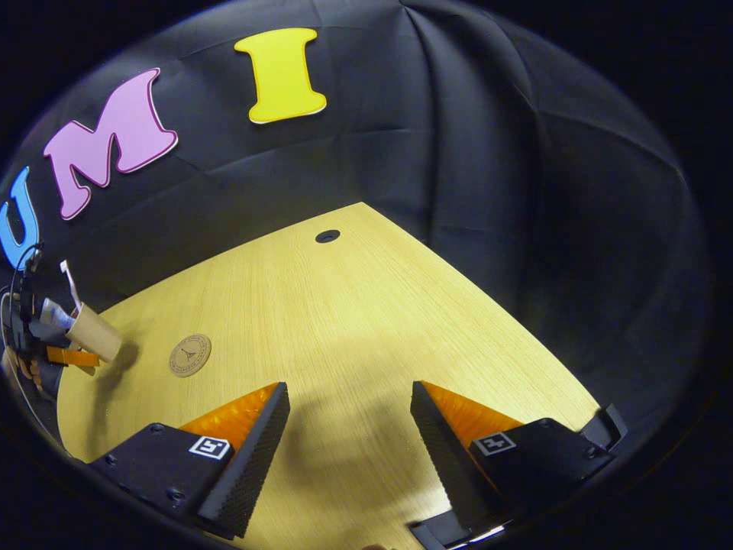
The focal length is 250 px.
The depth of the spot at pixel (508,182) is 0.414 metres.
The picture puts the spot at pixel (237,311) at a depth of 0.359 metres.
From where the picture was taken, the spot at pixel (209,186) is about 0.420 metres away.
Of the two, the spot at pixel (332,134) and the spot at pixel (217,252), the farther is the spot at pixel (217,252).
Between the spot at pixel (178,426) and the spot at pixel (339,152), the object deeper in the scene is the spot at pixel (339,152).
Taking depth into account, the spot at pixel (217,252) and the spot at pixel (332,134) are 0.430 metres apart.
